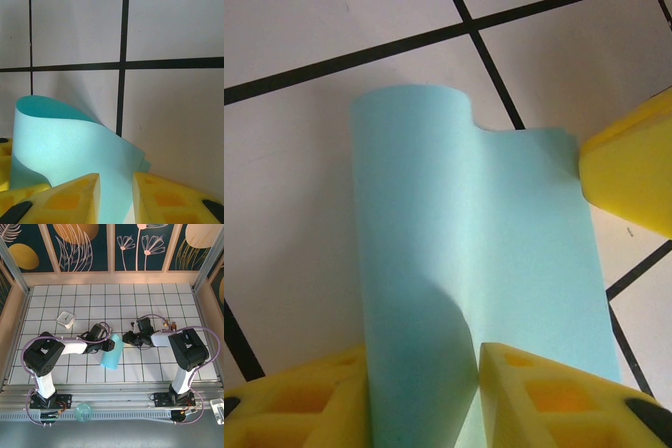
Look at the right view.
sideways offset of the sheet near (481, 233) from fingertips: Right by 1.6 cm
